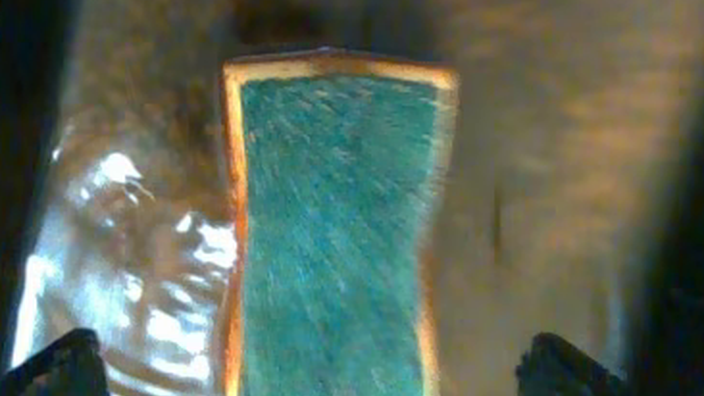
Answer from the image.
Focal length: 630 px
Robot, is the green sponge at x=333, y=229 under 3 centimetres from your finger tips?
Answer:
No
